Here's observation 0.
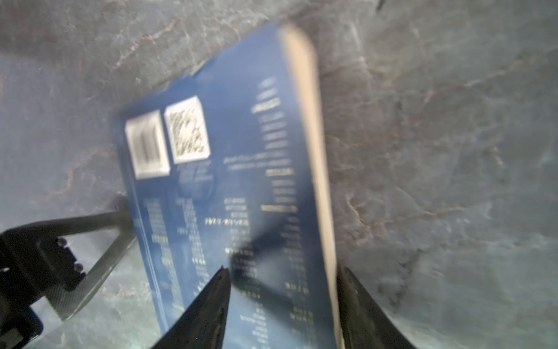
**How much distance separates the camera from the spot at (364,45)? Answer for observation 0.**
~75 mm

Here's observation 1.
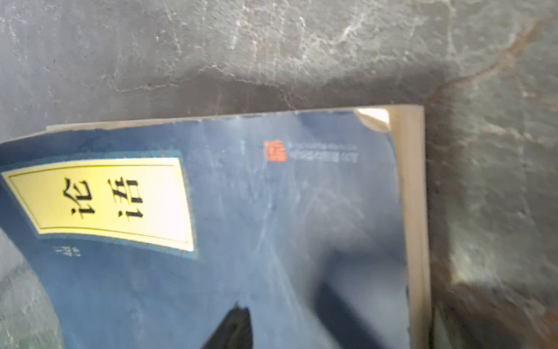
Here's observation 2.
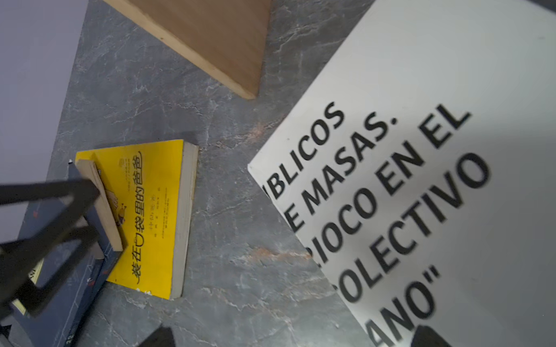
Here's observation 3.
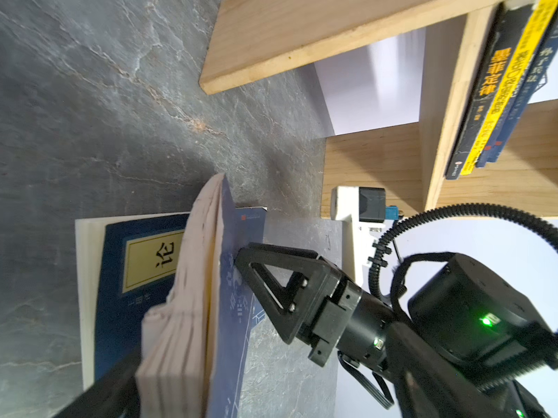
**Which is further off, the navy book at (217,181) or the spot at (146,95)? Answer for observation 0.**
the spot at (146,95)

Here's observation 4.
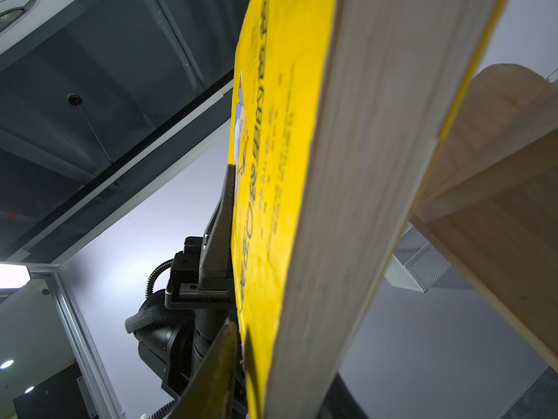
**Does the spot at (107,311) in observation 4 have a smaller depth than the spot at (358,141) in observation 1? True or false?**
false

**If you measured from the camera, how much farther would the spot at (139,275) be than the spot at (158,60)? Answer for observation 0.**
~41 mm

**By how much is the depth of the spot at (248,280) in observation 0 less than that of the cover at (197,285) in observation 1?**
45 mm

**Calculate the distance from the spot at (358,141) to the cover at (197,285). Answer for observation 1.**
~79 mm

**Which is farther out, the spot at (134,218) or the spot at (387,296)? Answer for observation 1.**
the spot at (134,218)

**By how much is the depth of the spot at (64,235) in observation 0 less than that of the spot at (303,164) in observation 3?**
324 mm

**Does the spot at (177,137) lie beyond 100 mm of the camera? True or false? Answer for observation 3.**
true

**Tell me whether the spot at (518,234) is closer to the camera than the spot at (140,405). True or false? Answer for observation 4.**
true

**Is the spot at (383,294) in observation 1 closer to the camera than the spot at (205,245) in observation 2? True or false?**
true

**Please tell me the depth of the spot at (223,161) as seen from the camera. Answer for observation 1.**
~119 mm

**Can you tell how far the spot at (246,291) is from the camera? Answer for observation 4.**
~93 mm

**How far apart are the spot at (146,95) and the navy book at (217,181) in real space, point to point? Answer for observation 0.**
~72 mm

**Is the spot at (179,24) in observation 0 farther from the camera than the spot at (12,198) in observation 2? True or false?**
false

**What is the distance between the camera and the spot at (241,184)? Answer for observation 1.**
~117 mm

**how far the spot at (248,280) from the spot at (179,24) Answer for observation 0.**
~128 mm

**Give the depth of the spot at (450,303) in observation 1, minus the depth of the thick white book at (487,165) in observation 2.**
-22 mm

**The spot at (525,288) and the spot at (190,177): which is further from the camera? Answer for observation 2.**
the spot at (190,177)

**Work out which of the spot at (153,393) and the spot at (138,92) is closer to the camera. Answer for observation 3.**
the spot at (153,393)

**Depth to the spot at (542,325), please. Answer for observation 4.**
~188 mm

